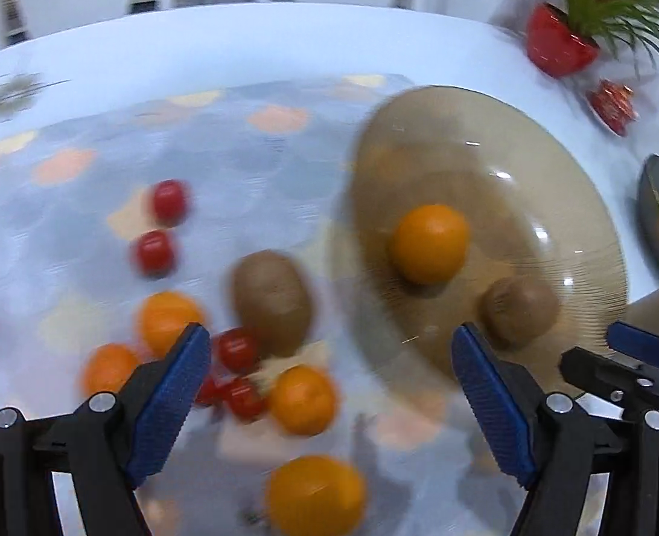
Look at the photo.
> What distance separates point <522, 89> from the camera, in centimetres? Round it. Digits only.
49
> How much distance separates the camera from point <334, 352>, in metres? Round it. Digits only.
0.25
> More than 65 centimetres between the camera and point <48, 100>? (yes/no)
No.
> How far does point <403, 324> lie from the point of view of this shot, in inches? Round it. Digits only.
10
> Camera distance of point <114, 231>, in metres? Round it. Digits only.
0.23
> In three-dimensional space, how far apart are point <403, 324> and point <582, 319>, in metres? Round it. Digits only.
0.17
